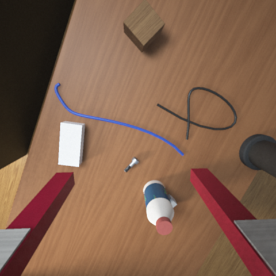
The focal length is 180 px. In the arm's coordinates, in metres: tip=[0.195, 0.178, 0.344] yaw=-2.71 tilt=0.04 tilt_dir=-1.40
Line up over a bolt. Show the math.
Bolt: pixel (132, 164)
Where the gripper would land: (130, 121)
Offset right in the picture ≈ 0.002 m
Offset up in the picture ≈ -0.102 m
Picture right, in the arm's axes = (cos(yaw), sin(yaw)) = (cos(-2.71), sin(-2.71)) = (-0.908, -0.418)
Picture up, in the arm's axes = (-sin(yaw), cos(yaw)) = (0.418, -0.908)
Move = offset right × picture right + offset up × picture up = 0.002 × (-0.908, -0.418) + (-0.102) × (0.418, -0.908) = (-0.044, 0.092) m
Goal = tip + move = (0.195, 0.178) + (-0.044, 0.092) = (0.151, 0.270) m
Distance to move = √((-0.044)² + 0.092²) = 0.102 m
Already lined up (within 0.02 m)? 0.102 ≥ 0.02, so no
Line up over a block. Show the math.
Block: pixel (71, 143)
Where the gripper would land: (130, 121)
Offset right in the picture ≈ -0.132 m
Offset up in the picture ≈ -0.044 m
Picture right, in the arm's axes = (cos(yaw), sin(yaw)) = (cos(-2.71), sin(-2.71)) = (-0.908, -0.418)
Picture up, in the arm's axes = (-sin(yaw), cos(yaw)) = (0.418, -0.908)
Move = offset right × picture right + offset up × picture up = -0.132 × (-0.908, -0.418) + (-0.044) × (0.418, -0.908) = (0.101, 0.095) m
Goal = tip + move = (0.195, 0.178) + (0.101, 0.095) = (0.296, 0.273) m
Distance to move = √(0.101² + 0.095²) = 0.139 m
Already lined up (within 0.02 m)? 0.139 ≥ 0.02, so no
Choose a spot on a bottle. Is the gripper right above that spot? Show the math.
Bottle: pixel (159, 206)
Where the gripper would land: (130, 121)
Offset right in the picture ≈ 0.053 m
Offset up in the picture ≈ -0.159 m
Picture right, in the arm's axes = (cos(yaw), sin(yaw)) = (cos(-2.71), sin(-2.71)) = (-0.908, -0.418)
Picture up, in the arm's axes = (-sin(yaw), cos(yaw)) = (0.418, -0.908)
Move = offset right × picture right + offset up × picture up = 0.053 × (-0.908, -0.418) + (-0.159) × (0.418, -0.908) = (-0.115, 0.122) m
Goal = tip + move = (0.195, 0.178) + (-0.115, 0.122) = (0.080, 0.300) m
Distance to move = √((-0.115)² + 0.122²) = 0.168 m
Lined up (within 0.02 m)? 0.168 ≥ 0.02, so no
